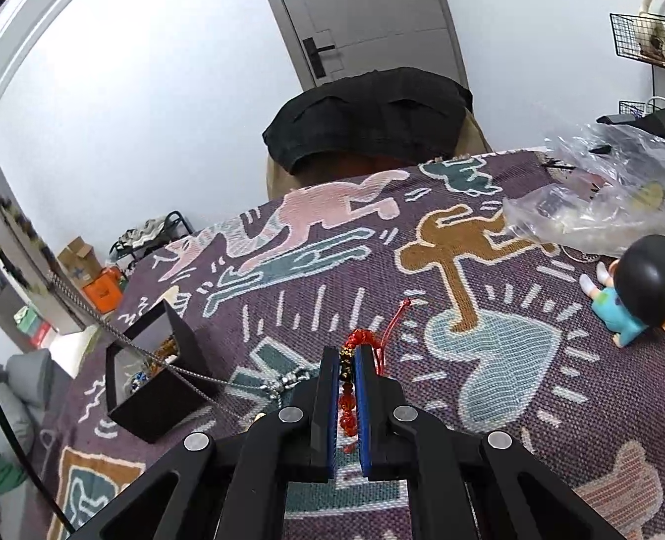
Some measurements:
Prompt: Which of point 580,230 and point 287,176 is at the greater distance from the camera?
Response: point 287,176

Prompt: Which one is more distant from the lens: point 380,145 or point 83,234?
Response: point 83,234

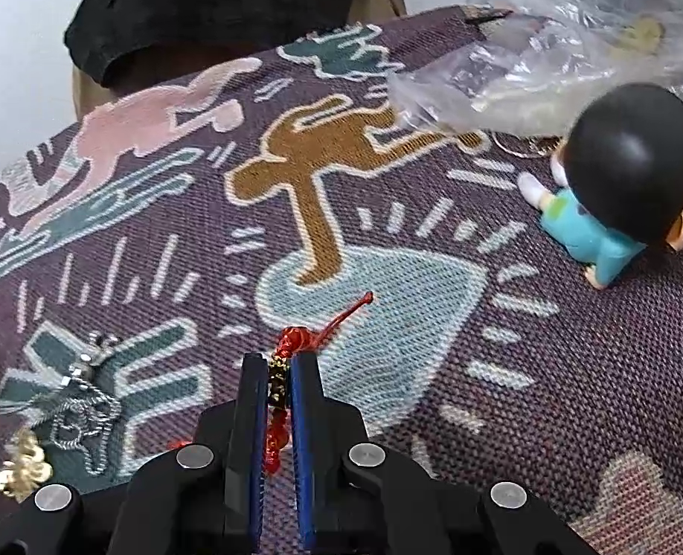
Prompt: Which of point 317,472 and point 215,288 is at the greater distance from the camera?
Response: point 215,288

Prompt: Which one is more distant from the lens: point 577,273 or point 276,9?
Response: point 276,9

